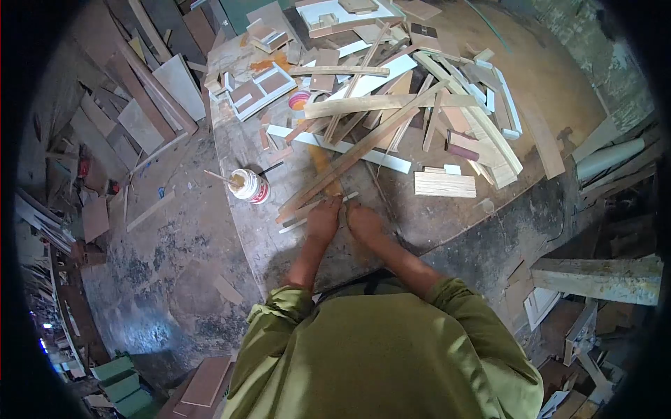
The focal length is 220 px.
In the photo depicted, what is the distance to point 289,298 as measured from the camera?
34.8cm

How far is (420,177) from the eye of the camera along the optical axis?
537mm

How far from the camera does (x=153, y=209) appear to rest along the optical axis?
5.181 feet

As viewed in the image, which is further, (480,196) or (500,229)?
(500,229)

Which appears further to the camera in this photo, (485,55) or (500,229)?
(500,229)

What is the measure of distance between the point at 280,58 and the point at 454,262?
5.381 ft

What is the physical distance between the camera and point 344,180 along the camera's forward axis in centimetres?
60.0

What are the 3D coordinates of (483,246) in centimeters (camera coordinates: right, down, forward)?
(109.8, 30.3, 139.6)

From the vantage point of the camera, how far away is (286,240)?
596mm

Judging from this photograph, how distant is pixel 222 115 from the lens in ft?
2.179

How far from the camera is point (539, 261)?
1282 mm

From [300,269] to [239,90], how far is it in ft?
2.329

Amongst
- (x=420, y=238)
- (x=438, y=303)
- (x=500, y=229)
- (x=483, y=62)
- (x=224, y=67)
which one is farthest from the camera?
(x=500, y=229)

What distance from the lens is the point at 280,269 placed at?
58.5 cm

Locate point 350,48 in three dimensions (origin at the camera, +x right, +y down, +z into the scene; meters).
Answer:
(0.026, -0.564, 0.607)

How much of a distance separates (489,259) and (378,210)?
1394 millimetres

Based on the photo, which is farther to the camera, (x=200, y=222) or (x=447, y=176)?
(x=200, y=222)

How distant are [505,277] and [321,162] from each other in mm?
1780

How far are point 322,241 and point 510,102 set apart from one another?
2.728ft

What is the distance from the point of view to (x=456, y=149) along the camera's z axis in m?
0.531

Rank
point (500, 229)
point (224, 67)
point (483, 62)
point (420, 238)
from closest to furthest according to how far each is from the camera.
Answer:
1. point (420, 238)
2. point (483, 62)
3. point (224, 67)
4. point (500, 229)

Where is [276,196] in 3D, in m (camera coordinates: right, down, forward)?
(-0.196, -0.033, 0.612)

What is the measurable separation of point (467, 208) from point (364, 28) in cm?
75.9
